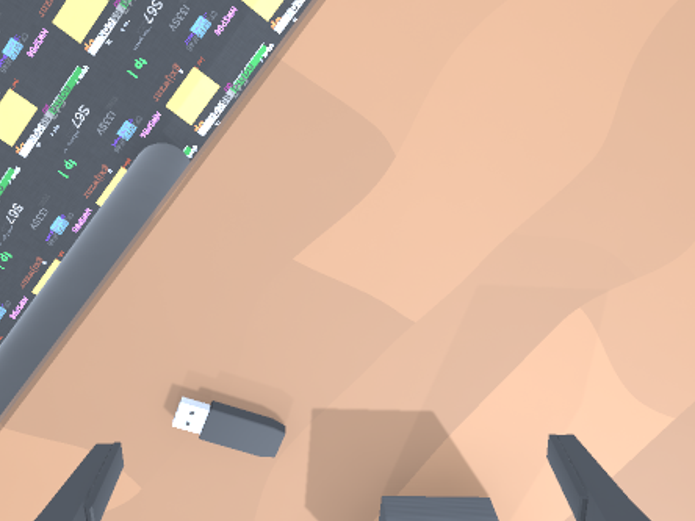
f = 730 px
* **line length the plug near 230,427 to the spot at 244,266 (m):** 0.068
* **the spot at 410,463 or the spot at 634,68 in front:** spot at 634,68
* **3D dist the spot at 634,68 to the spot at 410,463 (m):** 0.182
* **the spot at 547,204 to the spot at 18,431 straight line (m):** 0.229
